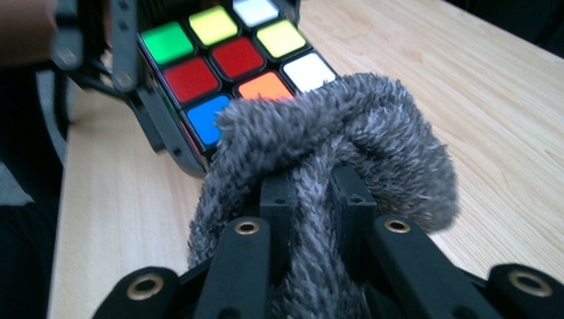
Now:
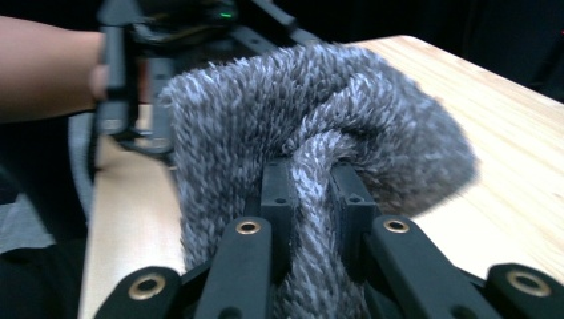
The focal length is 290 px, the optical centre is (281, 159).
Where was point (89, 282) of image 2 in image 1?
[63, 238]
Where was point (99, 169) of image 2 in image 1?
[71, 123]
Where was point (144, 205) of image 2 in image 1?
[120, 160]
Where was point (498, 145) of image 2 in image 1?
[493, 102]
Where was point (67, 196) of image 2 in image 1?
[43, 153]
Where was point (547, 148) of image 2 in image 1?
[543, 105]
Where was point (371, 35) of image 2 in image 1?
out of view
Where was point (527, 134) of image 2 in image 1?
[524, 91]
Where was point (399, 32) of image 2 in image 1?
out of view
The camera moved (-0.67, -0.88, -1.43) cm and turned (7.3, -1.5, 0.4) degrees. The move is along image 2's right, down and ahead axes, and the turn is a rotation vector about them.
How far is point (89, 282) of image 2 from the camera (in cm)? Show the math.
In image 1: (63, 238)
Lens distortion: small
Corrected for the turn = (63, 238) rotated by (-7.3, 1.5, -0.4) degrees = (66, 279)
Shift in x = 66 - 89 = -23 px
Pixels from centre = 66 - 281 = -215 px
Depth = (focal length × move right - pixels from centre × move ahead) / shift = (290 × (-0.67) - (-215) × (-1.43)) / (-23) = (-194.3 - 307.45) / (-23) = -501.75 / (-23) = 21.8 cm
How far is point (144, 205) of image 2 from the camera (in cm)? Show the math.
In image 1: (120, 160)
Lens distortion: small
Corrected for the turn = (120, 160) rotated by (-7.3, 1.5, -0.4) degrees = (129, 198)
Shift in x = 129 - 144 = -15 px
Pixels from centre = 129 - 281 = -152 px
Depth = (focal length × move right - pixels from centre × move ahead) / shift = (290 × (-0.67) - (-152) × (-1.43)) / (-15) = (-194.3 - 217.36) / (-15) = -411.66 / (-15) = 27.4 cm
